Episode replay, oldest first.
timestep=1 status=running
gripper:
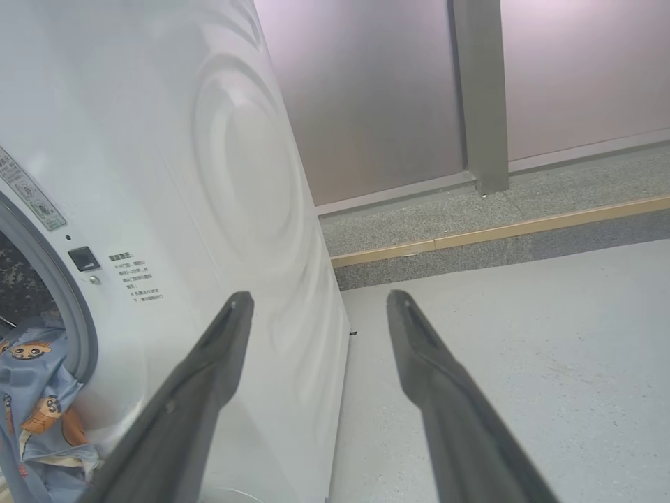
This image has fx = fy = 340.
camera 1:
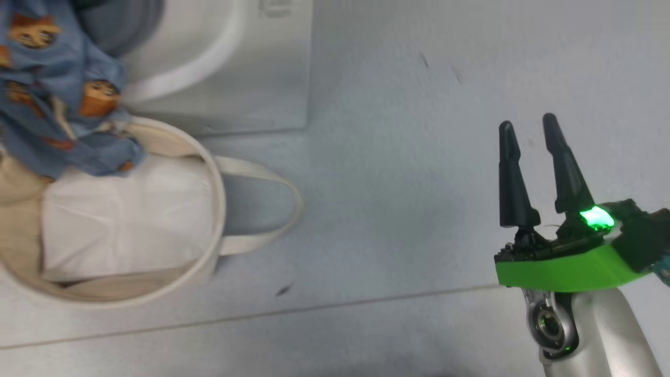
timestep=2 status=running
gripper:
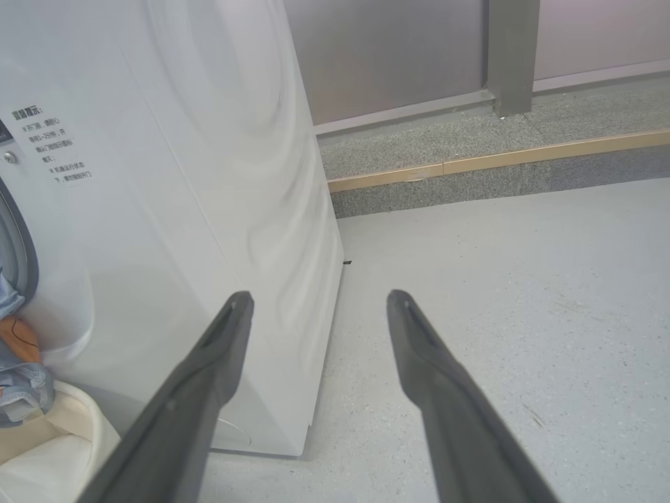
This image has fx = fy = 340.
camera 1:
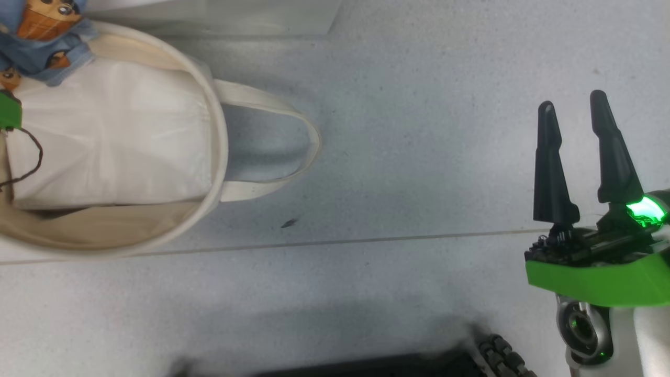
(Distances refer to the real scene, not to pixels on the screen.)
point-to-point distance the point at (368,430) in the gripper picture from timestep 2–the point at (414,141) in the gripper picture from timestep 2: 707 mm.
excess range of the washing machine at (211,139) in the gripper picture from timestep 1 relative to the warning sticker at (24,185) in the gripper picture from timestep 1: 82 mm.
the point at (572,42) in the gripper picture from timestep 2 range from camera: 880 mm.
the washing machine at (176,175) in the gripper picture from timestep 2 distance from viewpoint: 245 mm.
